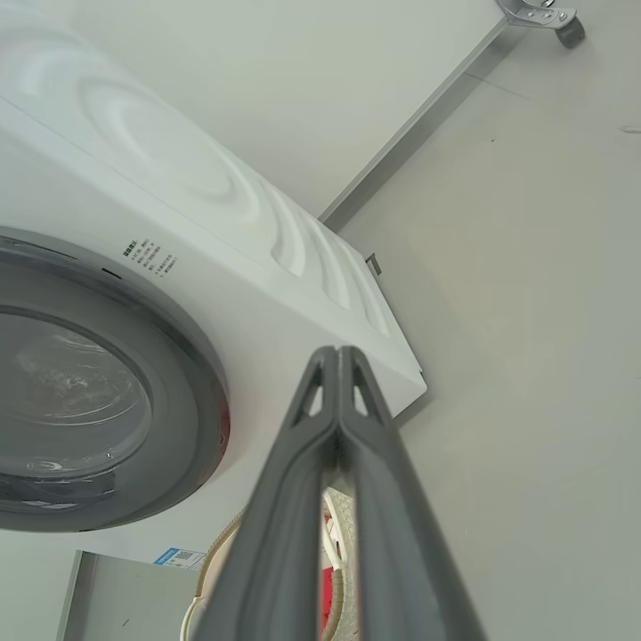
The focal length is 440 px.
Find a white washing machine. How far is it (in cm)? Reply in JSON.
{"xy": [54, 296], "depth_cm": 44.2}
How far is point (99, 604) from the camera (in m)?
1.343
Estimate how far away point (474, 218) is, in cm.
83.8
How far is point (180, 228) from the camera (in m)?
0.472
